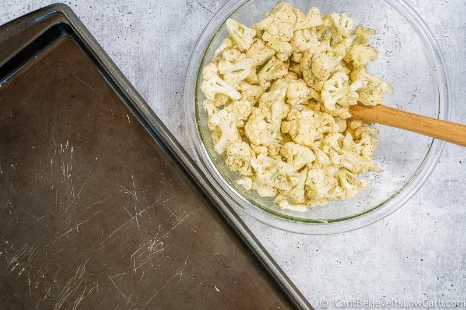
What depth does the camera see the cauliflower floret located at x=275, y=173 at? 565 mm
For my lab report, what is the width of the seasoned cauliflower located at x=295, y=106? 180 mm
From where this photo was taken, how far away is the seasoned cauliflower located at x=295, y=106? 580 mm
how long is the thing, the cauliflower floret located at x=275, y=173 49 mm
